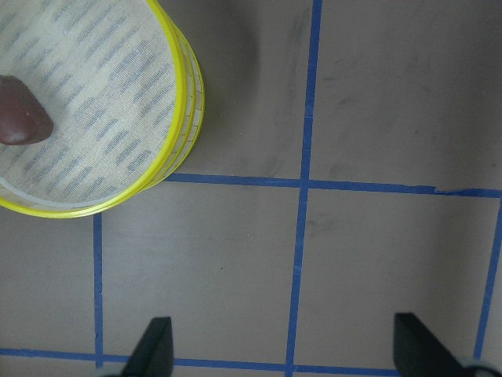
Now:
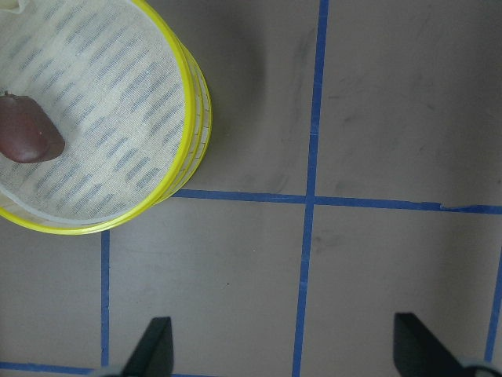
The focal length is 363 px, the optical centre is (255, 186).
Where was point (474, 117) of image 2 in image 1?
[469, 99]
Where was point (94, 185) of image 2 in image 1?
[84, 168]
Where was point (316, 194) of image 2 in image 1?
[310, 177]
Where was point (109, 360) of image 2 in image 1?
[103, 345]
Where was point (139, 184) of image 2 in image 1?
[130, 167]
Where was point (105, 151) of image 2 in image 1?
[95, 133]
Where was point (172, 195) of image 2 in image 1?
[165, 179]
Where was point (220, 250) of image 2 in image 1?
[213, 235]
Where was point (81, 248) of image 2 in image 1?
[72, 233]
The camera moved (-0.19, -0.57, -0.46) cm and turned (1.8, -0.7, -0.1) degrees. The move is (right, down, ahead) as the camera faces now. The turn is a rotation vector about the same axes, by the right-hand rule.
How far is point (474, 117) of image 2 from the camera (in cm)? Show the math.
In image 1: (469, 99)
Lens distortion: small
Without the rotation = (469, 99) rotated by (-1.8, 0.7, 0.1) degrees = (474, 111)
Disparity in y = 111 - 117 = -6 px, too small to triangulate
Estimated depth ≈ 41.2 cm
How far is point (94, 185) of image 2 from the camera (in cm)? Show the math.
In image 1: (84, 168)
Lens distortion: small
Without the rotation = (84, 168) rotated by (-1.8, 0.7, 0.1) degrees = (90, 179)
Disparity in y = 179 - 185 = -6 px, too small to triangulate
Estimated depth ≈ 34.3 cm
